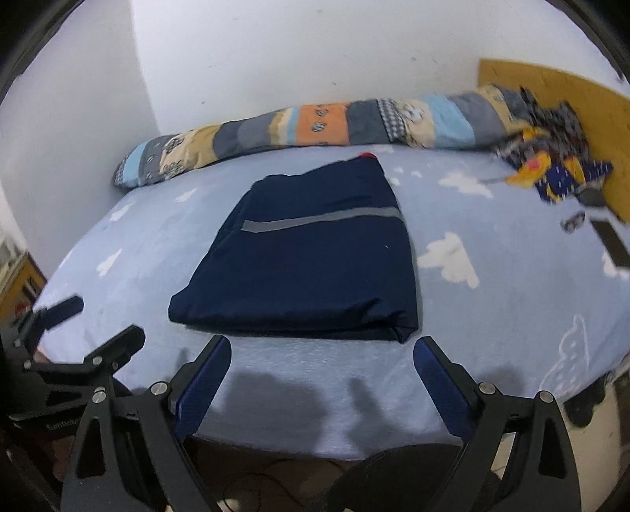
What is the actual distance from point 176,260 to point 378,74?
3.911ft

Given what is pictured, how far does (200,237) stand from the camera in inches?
16.23

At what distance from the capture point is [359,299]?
0.682 ft

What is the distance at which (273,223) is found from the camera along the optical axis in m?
0.33

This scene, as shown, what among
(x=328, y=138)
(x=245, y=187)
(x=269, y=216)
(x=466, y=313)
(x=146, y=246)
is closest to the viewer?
(x=466, y=313)

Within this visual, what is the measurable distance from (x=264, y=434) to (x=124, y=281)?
39.2 centimetres

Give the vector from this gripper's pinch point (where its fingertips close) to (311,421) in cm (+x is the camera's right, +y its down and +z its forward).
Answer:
(-0.9, 9.7, 5.4)

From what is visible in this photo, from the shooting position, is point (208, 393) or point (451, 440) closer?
point (208, 393)

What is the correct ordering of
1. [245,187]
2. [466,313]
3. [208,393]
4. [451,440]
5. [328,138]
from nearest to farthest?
1. [208,393]
2. [451,440]
3. [466,313]
4. [245,187]
5. [328,138]

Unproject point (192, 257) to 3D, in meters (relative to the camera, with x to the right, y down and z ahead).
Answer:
(-0.214, -0.019, 0.371)

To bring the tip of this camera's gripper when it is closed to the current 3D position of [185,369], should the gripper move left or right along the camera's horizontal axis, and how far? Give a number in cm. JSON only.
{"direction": "left", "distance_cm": 5.5}

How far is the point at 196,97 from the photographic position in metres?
0.96

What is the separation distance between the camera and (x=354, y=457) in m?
0.16

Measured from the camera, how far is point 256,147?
0.73 m

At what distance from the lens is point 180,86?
900 millimetres

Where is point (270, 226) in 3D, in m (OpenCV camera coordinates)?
(-0.066, -0.058, 0.322)

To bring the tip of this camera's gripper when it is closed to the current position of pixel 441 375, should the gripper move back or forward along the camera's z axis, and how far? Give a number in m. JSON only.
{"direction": "back", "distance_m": 0.047}

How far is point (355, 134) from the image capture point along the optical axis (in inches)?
25.63

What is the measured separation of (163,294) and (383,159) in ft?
1.87

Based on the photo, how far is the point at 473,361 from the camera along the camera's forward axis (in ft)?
0.63

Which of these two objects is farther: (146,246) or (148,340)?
(146,246)

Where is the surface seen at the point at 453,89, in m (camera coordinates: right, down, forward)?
(0.692, -0.931, 0.866)

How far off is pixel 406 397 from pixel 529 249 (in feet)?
0.98

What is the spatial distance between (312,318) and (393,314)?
7.2 cm

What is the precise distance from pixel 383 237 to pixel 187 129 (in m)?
1.42

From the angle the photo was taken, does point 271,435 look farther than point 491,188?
No

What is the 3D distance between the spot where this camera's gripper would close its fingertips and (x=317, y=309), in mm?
82
